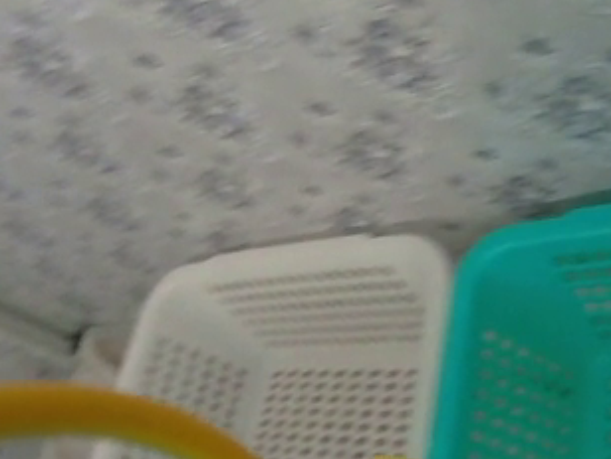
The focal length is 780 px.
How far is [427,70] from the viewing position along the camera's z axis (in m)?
0.335

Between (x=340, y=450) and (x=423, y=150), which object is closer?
(x=423, y=150)

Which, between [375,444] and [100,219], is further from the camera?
[100,219]

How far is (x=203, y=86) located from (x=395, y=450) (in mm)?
269

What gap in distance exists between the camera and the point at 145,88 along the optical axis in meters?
0.402

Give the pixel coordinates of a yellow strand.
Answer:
[24, 410]

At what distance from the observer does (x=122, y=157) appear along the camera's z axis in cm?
47.8

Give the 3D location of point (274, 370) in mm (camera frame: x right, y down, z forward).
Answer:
(-23, 109, 610)

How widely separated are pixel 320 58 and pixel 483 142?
0.092 metres

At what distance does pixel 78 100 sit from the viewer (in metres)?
0.428

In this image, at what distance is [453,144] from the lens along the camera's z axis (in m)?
0.382

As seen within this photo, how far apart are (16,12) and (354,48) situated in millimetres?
160

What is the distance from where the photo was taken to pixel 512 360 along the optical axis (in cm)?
40.8

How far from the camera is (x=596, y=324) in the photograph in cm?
42.3

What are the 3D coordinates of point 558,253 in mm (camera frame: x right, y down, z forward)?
(129, 12, 388)

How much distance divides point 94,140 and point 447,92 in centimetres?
22.3

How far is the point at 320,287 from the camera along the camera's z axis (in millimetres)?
514

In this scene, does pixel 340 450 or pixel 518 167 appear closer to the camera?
pixel 518 167
